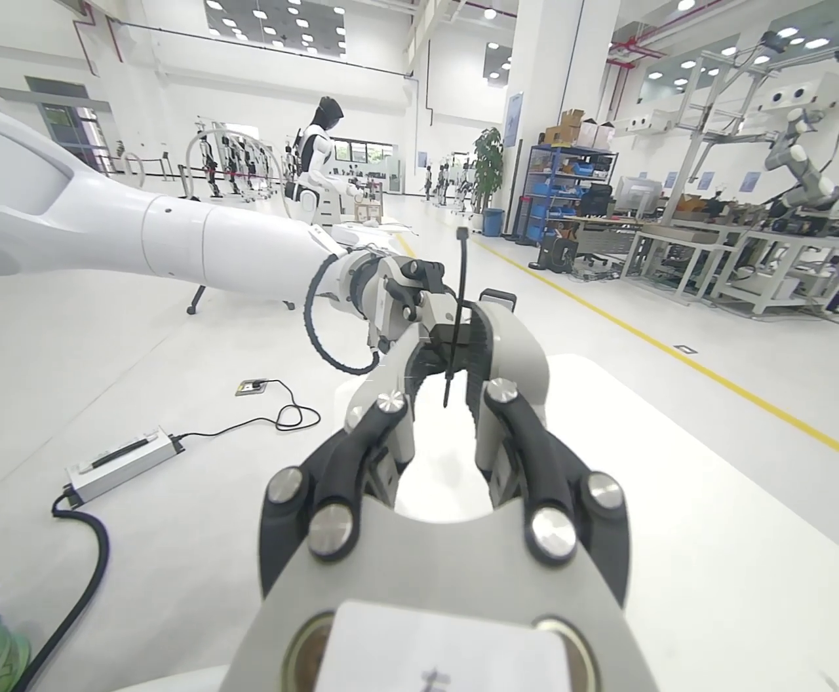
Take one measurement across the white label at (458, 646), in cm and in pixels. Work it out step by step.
Real span: about 3.5 cm
Edge pixels: (327, 646), (563, 646)
Span in pixels = 563 - 327 = 236 px
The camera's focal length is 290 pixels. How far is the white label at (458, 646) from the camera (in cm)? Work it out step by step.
Depth = focal length * real span / span in pixels = 290 * 3.5 / 236 = 4.3 cm
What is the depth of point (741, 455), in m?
1.41
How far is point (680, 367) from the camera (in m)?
2.06
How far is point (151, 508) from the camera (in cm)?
95.5
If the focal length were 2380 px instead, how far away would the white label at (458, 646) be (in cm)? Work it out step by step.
Depth = focal length * real span / span in pixels = 2380 * 3.5 / 236 = 35.3 cm
